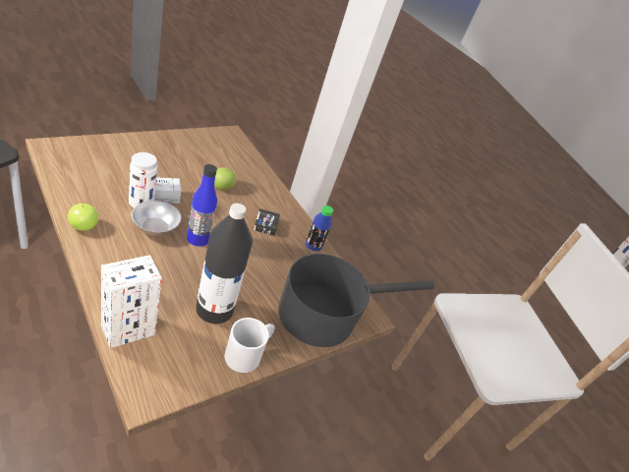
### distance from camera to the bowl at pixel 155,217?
about 133 centimeters

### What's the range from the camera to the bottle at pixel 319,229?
about 136 centimeters

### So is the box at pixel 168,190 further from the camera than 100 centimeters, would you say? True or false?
true

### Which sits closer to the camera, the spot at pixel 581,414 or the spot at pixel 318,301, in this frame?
the spot at pixel 318,301

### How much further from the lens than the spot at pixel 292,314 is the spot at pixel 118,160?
about 32 centimeters

